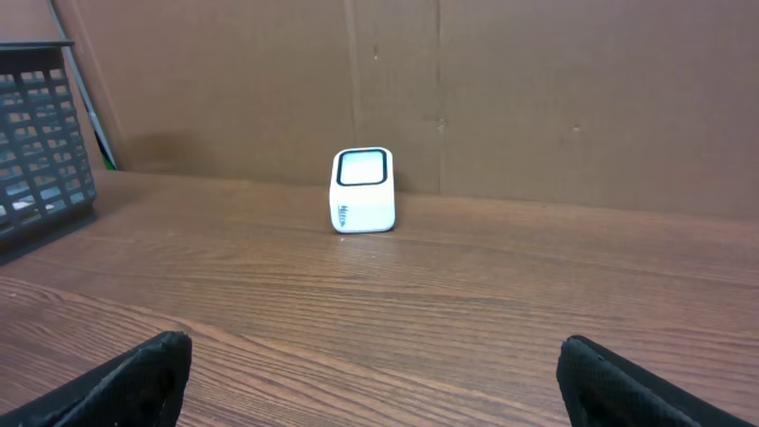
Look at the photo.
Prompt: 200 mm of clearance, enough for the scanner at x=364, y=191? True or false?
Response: True.

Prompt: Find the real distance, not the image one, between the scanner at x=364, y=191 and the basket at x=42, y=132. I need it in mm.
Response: Around 475 mm.

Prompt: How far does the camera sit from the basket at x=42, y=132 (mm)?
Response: Around 549 mm.

